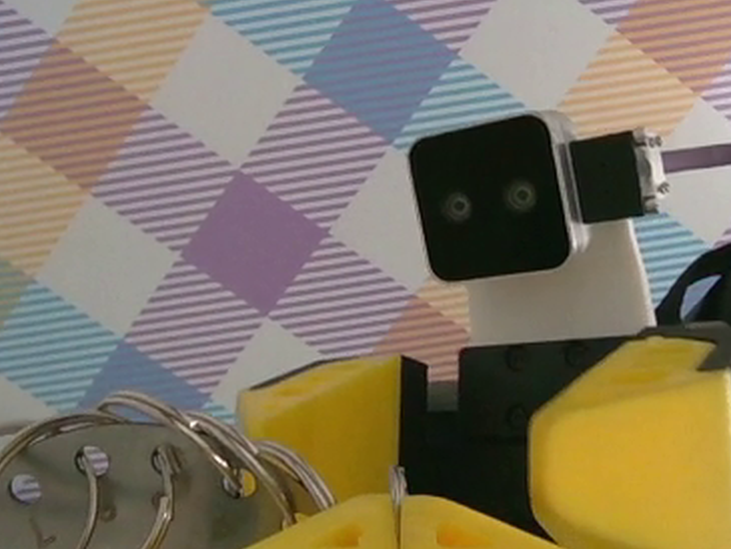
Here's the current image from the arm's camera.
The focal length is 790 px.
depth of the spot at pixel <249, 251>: 649 mm
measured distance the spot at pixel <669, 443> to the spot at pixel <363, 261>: 536 mm
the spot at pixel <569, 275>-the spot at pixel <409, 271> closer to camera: the spot at pixel <569, 275>
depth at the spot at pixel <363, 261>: 649 mm
